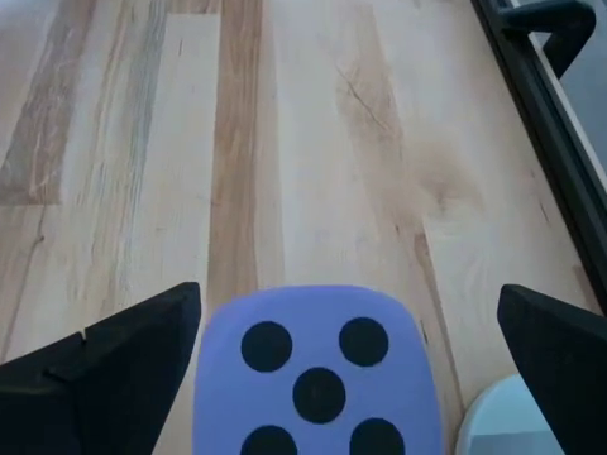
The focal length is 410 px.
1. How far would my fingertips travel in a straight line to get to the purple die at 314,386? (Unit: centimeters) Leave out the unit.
4.1
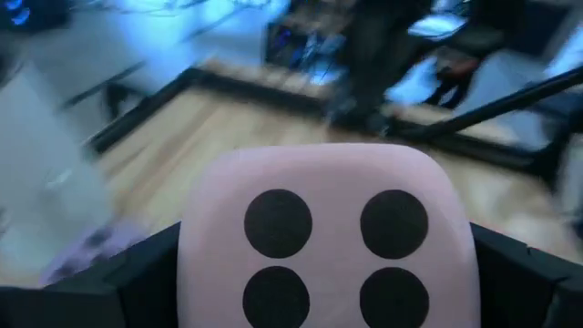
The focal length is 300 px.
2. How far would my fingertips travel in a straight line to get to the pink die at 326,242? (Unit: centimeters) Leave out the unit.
3.7
